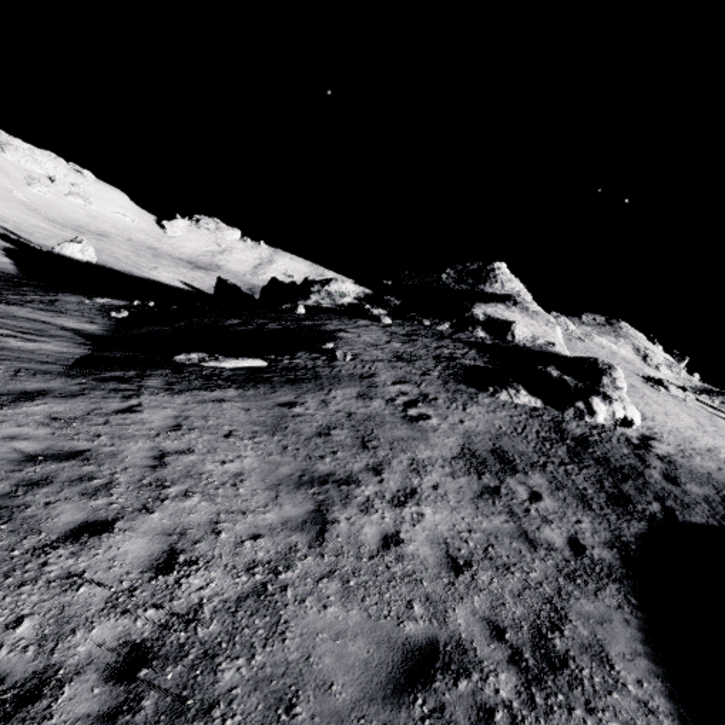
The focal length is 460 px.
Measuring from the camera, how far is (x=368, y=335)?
25043mm

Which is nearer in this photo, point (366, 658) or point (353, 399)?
point (366, 658)

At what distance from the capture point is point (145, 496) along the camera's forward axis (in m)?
6.45

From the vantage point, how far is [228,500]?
22.8ft

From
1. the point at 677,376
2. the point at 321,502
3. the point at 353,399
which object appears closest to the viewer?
the point at 321,502

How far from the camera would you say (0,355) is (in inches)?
415

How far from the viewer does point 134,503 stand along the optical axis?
20.4 ft

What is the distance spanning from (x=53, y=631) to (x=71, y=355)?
10.7m

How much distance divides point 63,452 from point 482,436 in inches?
426

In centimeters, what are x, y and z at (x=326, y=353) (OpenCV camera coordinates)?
(-148, -30, 1885)

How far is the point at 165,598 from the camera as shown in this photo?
480 cm

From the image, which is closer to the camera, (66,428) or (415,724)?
(415,724)

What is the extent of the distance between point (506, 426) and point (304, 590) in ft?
38.0

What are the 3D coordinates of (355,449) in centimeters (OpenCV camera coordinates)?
(-17, 202, 1036)

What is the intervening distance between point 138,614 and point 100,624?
345mm

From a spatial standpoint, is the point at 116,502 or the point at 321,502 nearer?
the point at 116,502

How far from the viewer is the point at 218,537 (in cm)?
600

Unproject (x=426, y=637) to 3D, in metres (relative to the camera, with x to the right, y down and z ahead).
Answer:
(0.74, 3.21, 5.19)

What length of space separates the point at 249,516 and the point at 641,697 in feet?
17.7

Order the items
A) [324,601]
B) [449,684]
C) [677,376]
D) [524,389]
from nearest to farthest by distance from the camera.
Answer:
1. [449,684]
2. [324,601]
3. [524,389]
4. [677,376]

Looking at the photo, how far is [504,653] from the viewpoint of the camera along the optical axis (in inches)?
208

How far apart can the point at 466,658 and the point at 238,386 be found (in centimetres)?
966

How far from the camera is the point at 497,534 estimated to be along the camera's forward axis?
8.27 m
